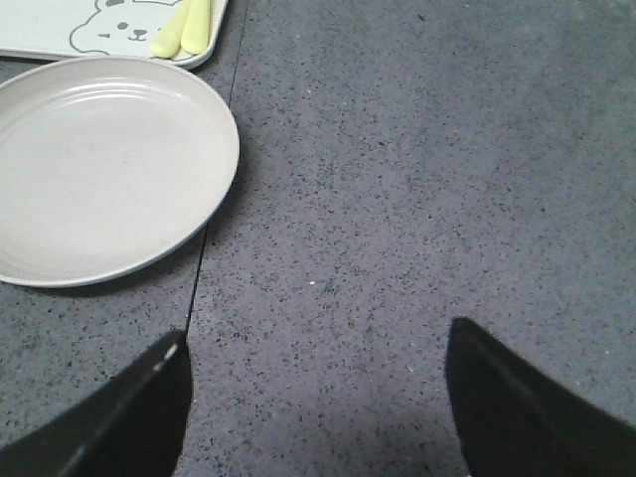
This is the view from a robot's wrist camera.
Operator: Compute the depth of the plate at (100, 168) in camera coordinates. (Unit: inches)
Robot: 13.8 inches
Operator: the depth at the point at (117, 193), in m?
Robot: 0.339 meters
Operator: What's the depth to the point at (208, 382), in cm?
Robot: 27.1 centimeters
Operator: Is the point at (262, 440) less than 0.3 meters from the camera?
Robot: yes
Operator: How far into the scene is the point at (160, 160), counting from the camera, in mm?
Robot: 357 millimeters
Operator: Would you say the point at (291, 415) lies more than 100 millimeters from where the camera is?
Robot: yes
